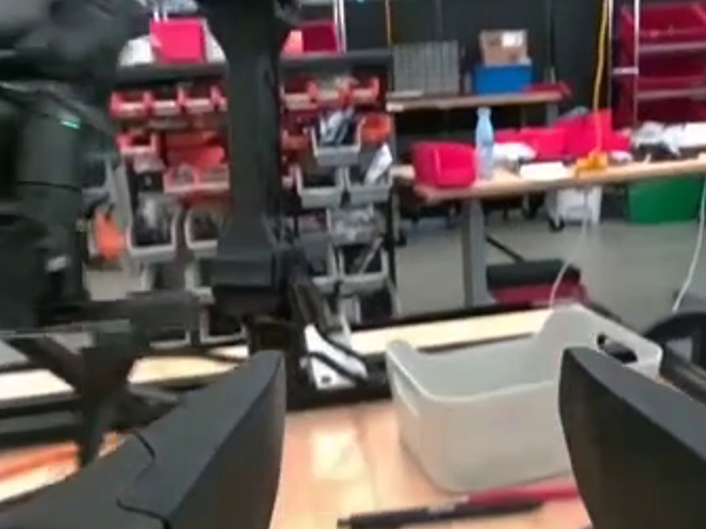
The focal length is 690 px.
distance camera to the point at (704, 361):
2.3 ft.
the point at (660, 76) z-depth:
14.1 ft.
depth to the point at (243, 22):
1.9 ft.
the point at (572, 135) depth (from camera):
8.4 ft.
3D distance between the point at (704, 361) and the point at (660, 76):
13.6 ft.
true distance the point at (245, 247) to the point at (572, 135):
7.2 ft.
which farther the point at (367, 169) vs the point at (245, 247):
The point at (367, 169).
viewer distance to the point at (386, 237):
7.6 ft.
